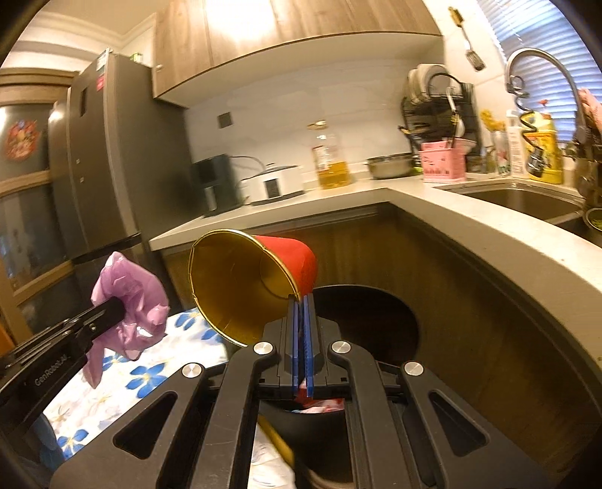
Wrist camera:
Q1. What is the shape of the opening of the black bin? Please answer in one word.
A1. Round

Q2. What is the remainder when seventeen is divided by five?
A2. The remainder is two.

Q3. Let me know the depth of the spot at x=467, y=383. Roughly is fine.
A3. Approx. 30 cm

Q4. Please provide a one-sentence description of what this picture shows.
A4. The picture shows a kitchen in which a gripper is in front of a tilted red container with a golden interior, near a black bin beneath a pale countertop.

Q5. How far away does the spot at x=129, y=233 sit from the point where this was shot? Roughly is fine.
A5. Approx. 77 cm

